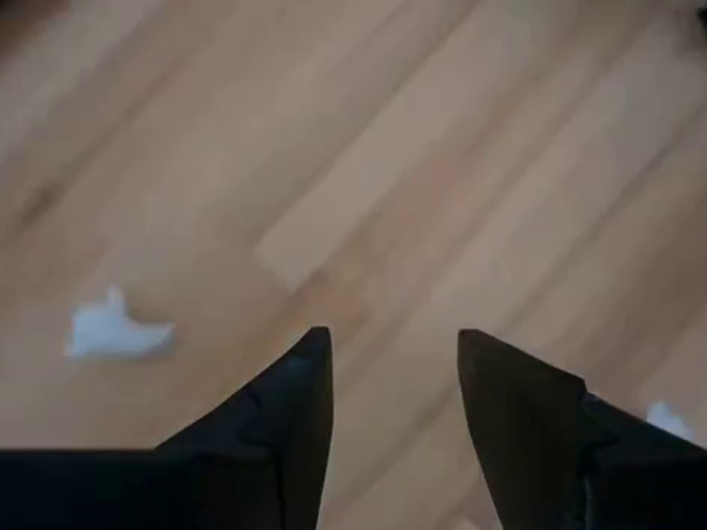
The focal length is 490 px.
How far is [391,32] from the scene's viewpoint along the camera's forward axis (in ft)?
0.63

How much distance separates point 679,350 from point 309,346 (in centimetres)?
15.6

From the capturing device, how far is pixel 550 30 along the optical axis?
0.19 metres

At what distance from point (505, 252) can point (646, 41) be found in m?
0.11

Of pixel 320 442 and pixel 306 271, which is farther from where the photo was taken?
pixel 306 271

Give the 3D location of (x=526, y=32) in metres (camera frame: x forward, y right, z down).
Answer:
(0.194, 0.069, -0.093)

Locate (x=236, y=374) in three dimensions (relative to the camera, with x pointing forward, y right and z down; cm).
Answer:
(17.2, -4.1, 3.9)

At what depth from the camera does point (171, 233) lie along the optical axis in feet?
0.58

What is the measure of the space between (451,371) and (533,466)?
10.4cm

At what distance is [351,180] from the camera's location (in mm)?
183

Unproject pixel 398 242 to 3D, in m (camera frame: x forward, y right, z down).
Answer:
(0.181, 0.017, -0.008)

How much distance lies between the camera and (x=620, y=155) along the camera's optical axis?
188 millimetres

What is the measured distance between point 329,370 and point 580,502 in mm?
47

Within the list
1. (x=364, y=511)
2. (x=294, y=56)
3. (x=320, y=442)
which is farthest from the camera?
(x=294, y=56)

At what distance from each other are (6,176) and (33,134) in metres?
0.02

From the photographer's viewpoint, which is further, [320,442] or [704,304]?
[704,304]

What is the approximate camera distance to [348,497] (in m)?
0.17

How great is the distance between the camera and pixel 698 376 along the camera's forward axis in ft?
0.58

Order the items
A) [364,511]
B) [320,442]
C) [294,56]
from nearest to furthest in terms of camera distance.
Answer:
1. [320,442]
2. [364,511]
3. [294,56]

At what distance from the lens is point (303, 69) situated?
0.19 metres

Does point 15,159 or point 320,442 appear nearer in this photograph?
point 320,442

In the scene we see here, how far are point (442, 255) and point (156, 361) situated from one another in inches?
4.30

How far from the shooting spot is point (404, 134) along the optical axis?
186mm
